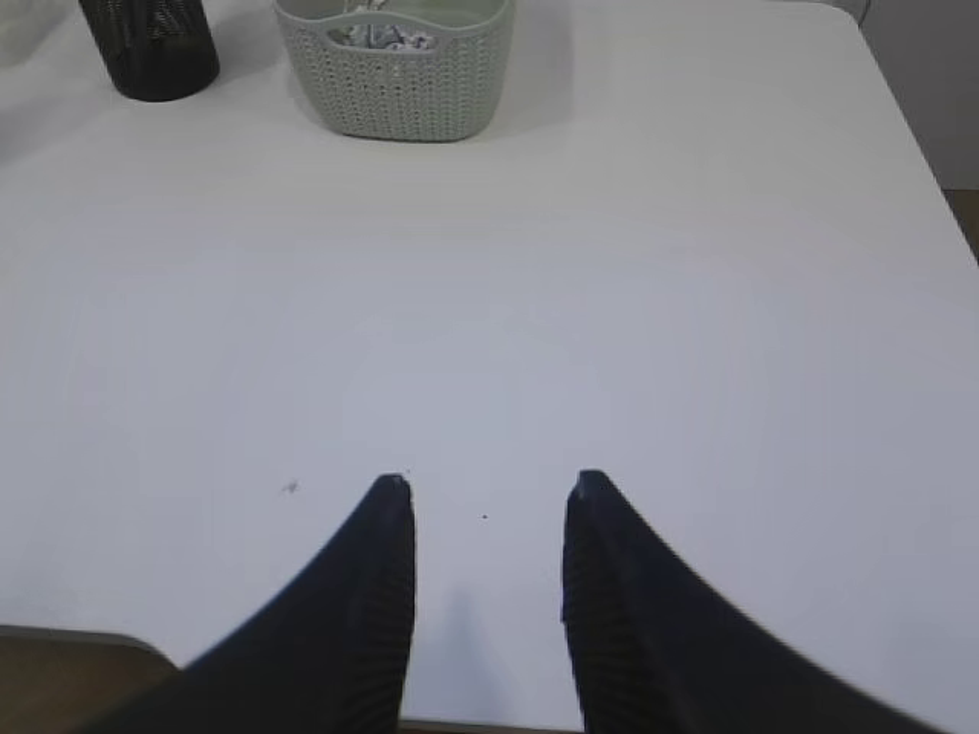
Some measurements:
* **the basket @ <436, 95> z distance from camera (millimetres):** 490
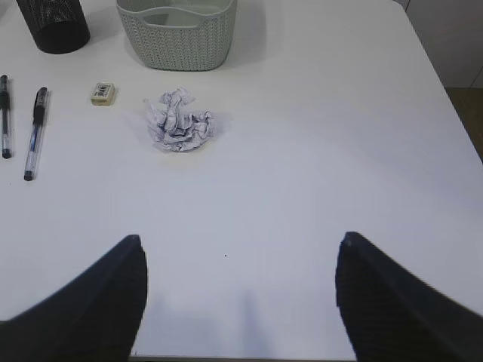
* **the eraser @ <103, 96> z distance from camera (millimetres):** 476
